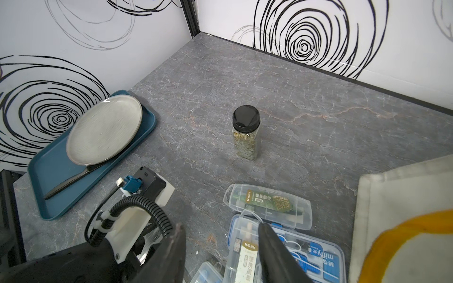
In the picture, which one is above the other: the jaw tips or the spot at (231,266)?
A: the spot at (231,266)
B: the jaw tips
B
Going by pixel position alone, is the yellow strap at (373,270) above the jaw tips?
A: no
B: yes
A
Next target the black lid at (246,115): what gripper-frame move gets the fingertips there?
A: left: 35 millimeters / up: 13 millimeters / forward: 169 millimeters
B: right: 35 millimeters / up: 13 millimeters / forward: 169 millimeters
B
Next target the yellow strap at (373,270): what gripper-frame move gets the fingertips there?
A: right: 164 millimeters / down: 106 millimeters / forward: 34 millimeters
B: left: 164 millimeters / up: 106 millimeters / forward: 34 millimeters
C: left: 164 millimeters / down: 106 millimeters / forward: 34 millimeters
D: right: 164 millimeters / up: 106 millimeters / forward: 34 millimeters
A
